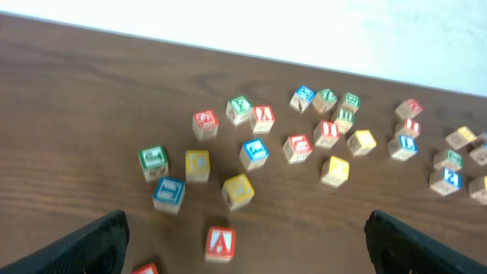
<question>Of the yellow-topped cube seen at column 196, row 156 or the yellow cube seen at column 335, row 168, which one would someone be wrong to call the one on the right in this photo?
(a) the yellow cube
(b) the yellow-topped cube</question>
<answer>b</answer>
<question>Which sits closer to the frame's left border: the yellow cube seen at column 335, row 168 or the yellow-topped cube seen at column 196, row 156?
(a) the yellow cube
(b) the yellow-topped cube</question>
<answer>b</answer>
